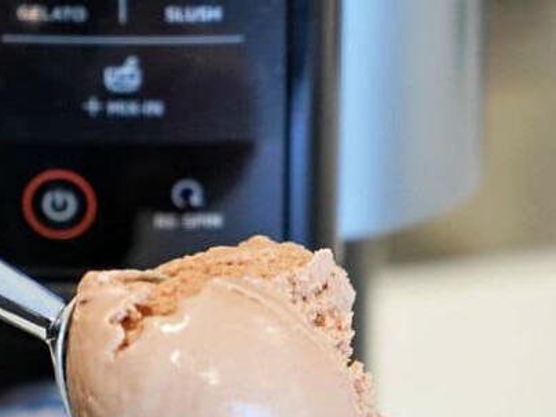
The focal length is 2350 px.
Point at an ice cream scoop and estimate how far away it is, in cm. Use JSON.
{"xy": [226, 386], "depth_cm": 49.7}
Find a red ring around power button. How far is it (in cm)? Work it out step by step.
Position in the image: (55, 230)
Edges: (22, 197), (97, 212)
Span in pixels = sqrt((97 - 22)**2 + (212 - 197)**2) = 76 px
Actual span ~ 1.9 cm
Distance = focal length * actual span / span in pixels = 2350 * 1.9 / 76 = 58.8 cm
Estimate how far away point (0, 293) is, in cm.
50.9
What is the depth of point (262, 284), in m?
0.51
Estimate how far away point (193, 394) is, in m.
0.50
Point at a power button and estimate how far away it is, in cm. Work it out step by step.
Position in the image: (59, 204)
Edges: (24, 193), (95, 215)
Span in pixels = sqrt((95 - 24)**2 + (215 - 193)**2) = 74 px
Actual span ~ 1.9 cm
Distance = focal length * actual span / span in pixels = 2350 * 1.9 / 74 = 60.3 cm
